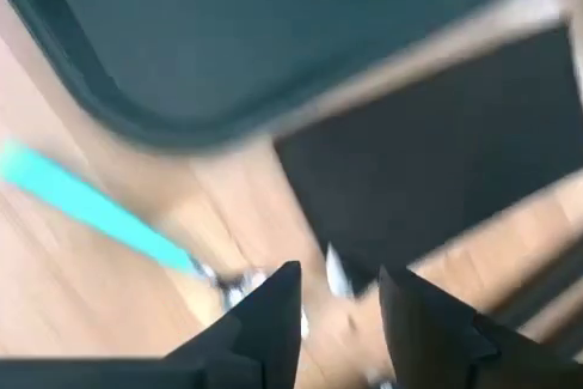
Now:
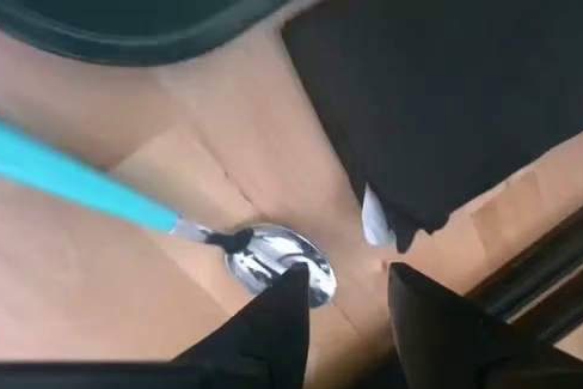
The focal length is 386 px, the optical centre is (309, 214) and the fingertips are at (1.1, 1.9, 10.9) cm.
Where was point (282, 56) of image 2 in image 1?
[275, 162]
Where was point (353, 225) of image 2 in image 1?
[322, 284]
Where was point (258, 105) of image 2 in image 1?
[256, 190]
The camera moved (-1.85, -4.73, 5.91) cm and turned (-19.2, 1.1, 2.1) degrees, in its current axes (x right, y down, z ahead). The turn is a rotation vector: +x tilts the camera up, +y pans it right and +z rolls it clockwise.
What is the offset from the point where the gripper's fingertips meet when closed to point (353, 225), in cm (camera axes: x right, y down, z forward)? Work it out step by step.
Match in image 1: (322, 284)
Lens distortion: small
Without the rotation = (322, 284) rotated by (19.2, -1.1, -2.1) degrees = (315, 153)
Disparity in y = 153 - 225 = -72 px
Pixels from centre = 153 - 214 = -61 px
Depth = (focal length · move down - pixels from centre · move ahead) / disparity = (386 · (-4.73) - (-61) · 5.91) / (-72) = (-1825.78 - (-360.51)) / (-72) = -1465.27 / (-72) = 20.4 cm
Right of the camera = (x - centre x) · depth / focal length = (353 - 309) · 20.4 / 386 = 2.3 cm
Down from the camera = (y - centre y) · depth / focal length = (225 - 214) · 20.4 / 386 = 0.6 cm
Offset = (right, down, depth) - fingertips = (2.3, 0.6, 20.4) - (1.1, 1.9, 10.9) = (1.2, -1.3, 9.5) cm
Between the fingers? no
